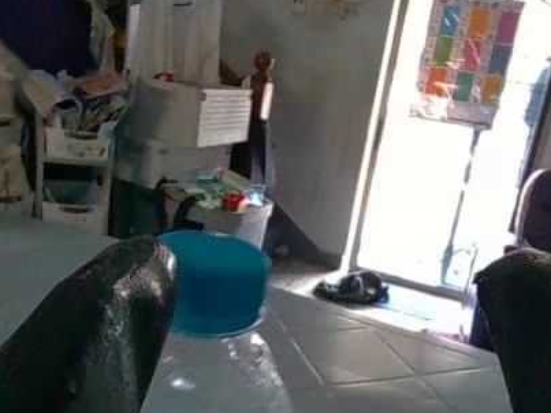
The point at 73,297 lies at roughly 73 millimeters from the camera.
The point at 427,367 is farther from the camera than the point at 112,408 by 500 millimeters.
The depth at the point at 156,263 is 94 millimeters.
In camera coordinates, the point at 114,409 has a depth of 70 millimeters.
The distance between the lens and the point at 524,293 is 86 millimeters.
